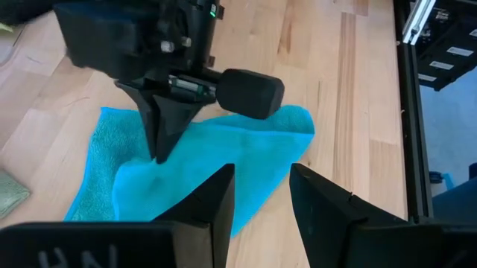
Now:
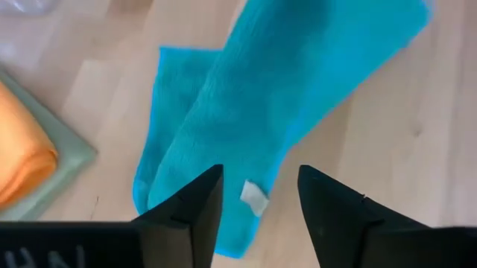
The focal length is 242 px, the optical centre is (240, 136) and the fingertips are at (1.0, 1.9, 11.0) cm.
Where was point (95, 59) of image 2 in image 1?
[38, 108]
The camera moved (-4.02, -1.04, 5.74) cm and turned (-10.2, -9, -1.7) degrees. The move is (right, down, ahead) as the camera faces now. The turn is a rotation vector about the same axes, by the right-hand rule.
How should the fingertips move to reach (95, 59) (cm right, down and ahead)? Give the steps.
Match in image 1: (38, 108)
Lens distortion: small
With the camera's turn undone = (38, 108) rotated by (10.2, 9, 1.7) degrees = (91, 63)
Disparity in x = 91 - 95 = -4 px, too small to triangulate
Depth by eye ~ 26.3 cm
Right of the camera ~ -16.0 cm
Down from the camera ~ -8.5 cm
Offset = (right, down, depth) - fingertips = (-16.0, -8.5, 26.3) - (1.0, 1.9, 11.0) = (-17.0, -10.4, 15.3) cm
Between the fingers? no
